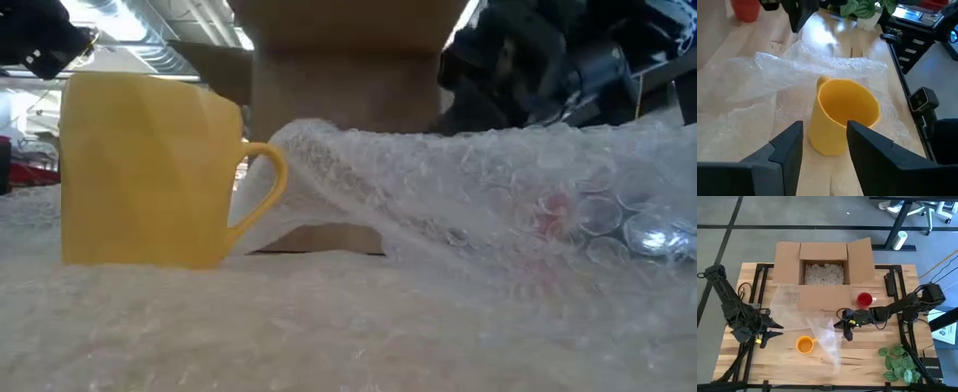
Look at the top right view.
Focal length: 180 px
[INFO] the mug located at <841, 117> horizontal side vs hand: right
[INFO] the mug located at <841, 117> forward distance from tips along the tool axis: 177 mm
